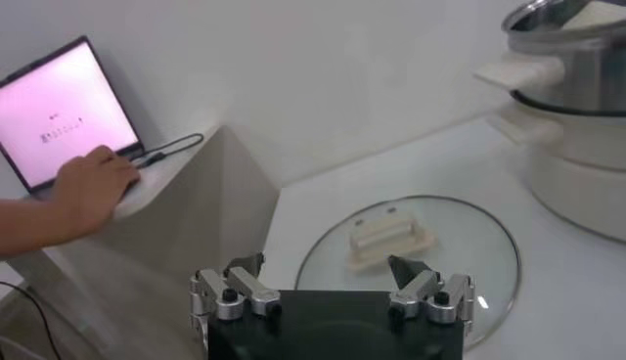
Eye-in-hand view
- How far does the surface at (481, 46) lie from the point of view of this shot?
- 60.2 centimeters.
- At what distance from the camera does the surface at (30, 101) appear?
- 67.3 centimeters.
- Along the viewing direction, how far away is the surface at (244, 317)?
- 14.3 centimeters.
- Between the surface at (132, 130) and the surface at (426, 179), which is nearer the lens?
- The surface at (426, 179).
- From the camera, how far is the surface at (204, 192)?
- 78.3 centimeters.
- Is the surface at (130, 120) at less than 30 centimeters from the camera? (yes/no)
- No.
